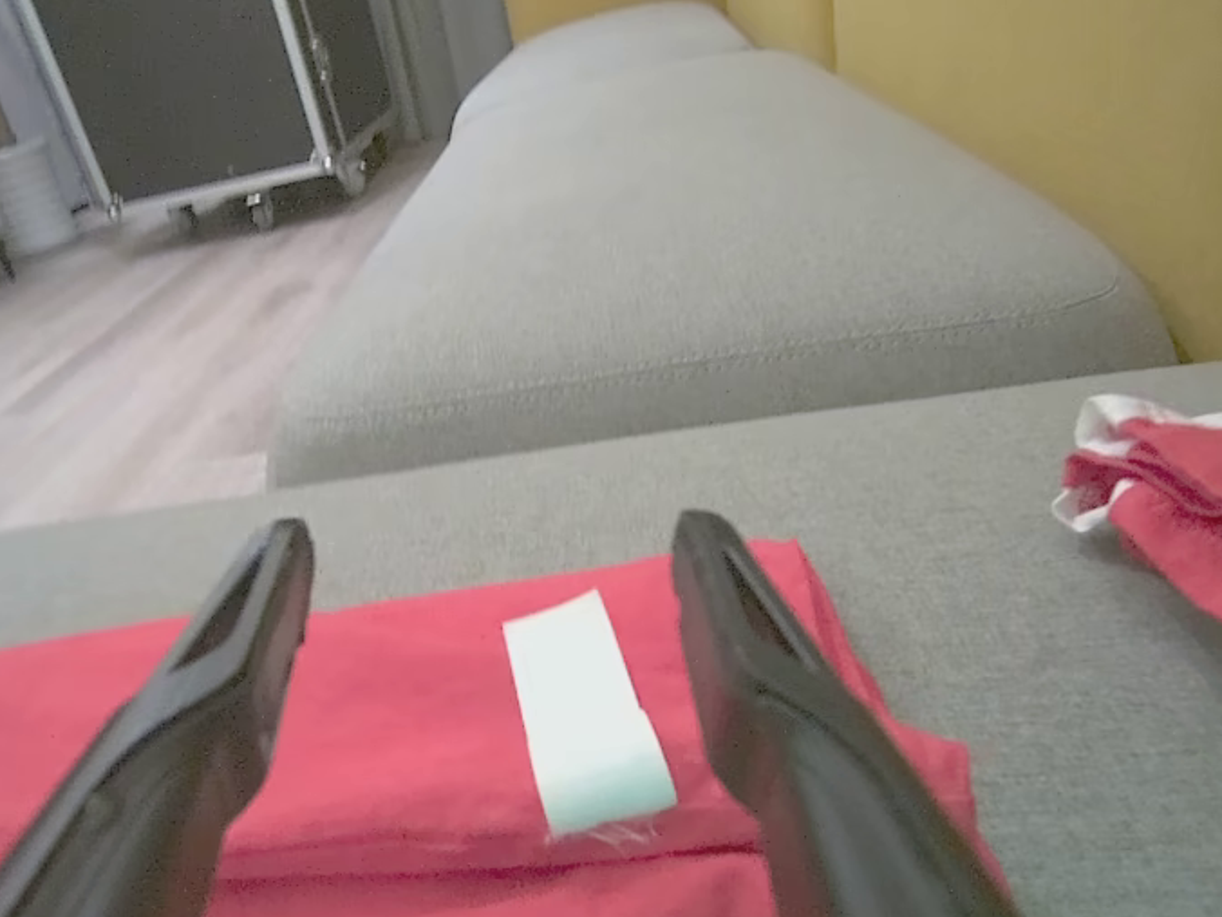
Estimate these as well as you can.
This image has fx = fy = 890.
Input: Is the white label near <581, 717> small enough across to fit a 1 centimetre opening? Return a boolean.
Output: false
